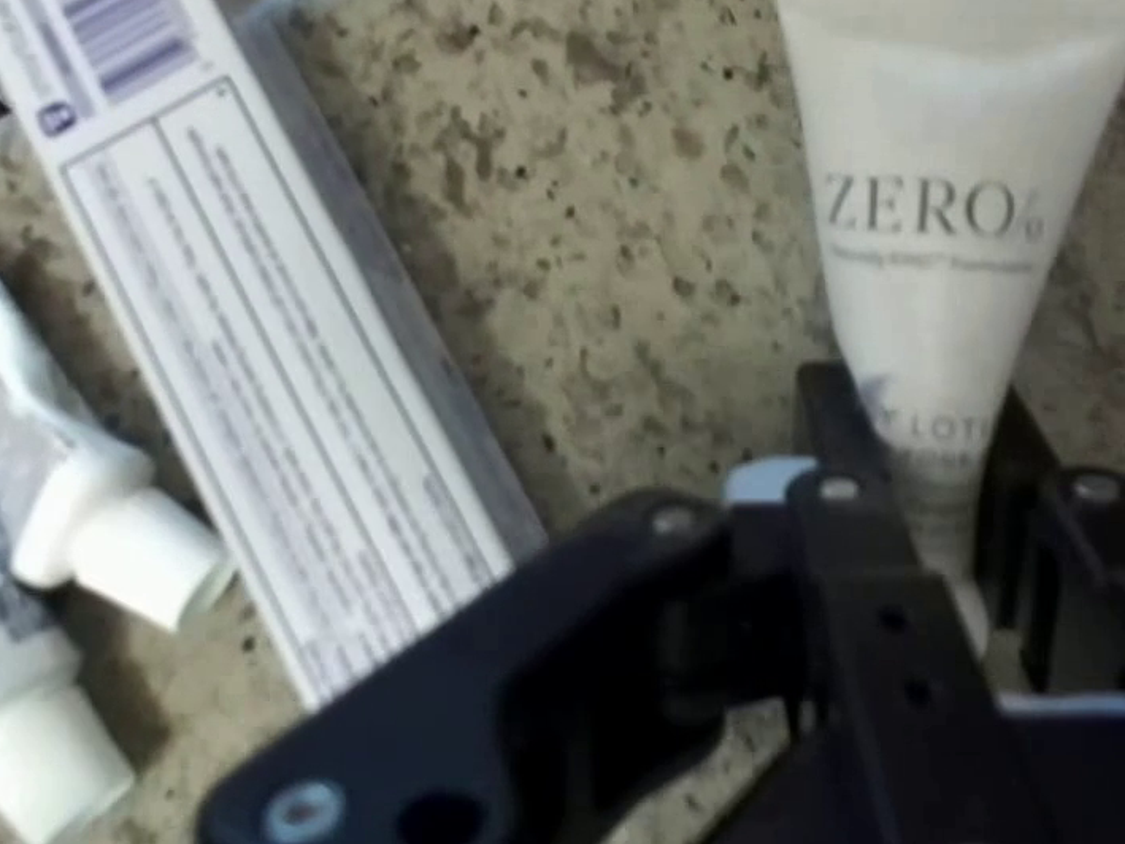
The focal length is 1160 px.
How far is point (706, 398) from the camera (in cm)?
19.3
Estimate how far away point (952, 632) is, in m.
0.10
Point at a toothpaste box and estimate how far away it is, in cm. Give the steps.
Location: (319, 408)
Edges: (128, 345), (375, 217)
Span in the image = √((375 - 128)² + (345 - 217)²) = 278 px
Actual span ≈ 4.1 cm
Distance from the camera = focal length × actual span / span in the image = 1160 × 4.1 / 278 = 17.1 cm
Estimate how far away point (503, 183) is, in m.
0.20
